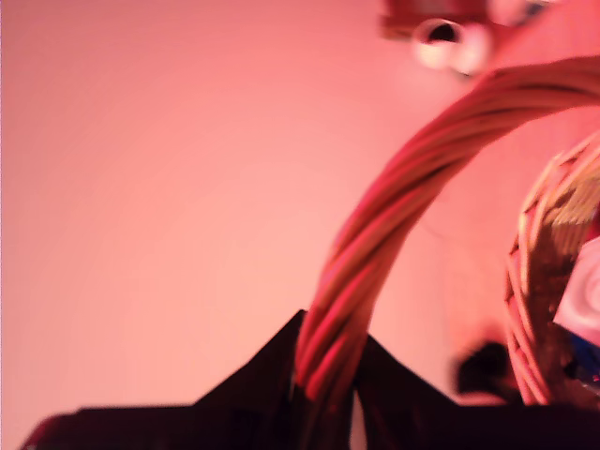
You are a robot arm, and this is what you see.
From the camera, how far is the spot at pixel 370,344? about 4.2 in
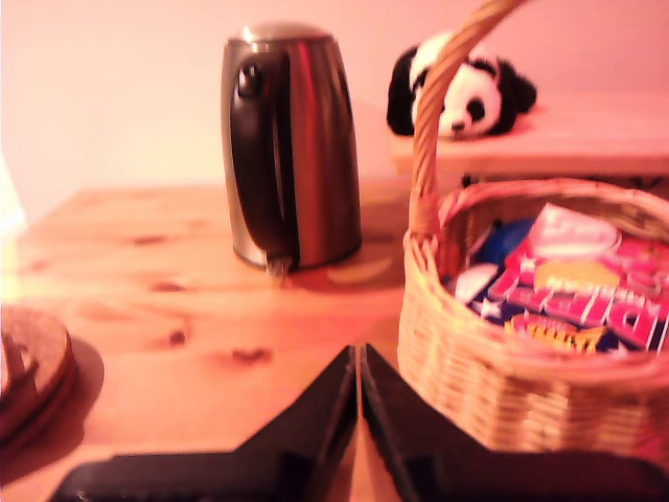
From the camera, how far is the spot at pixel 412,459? about 2.9 in
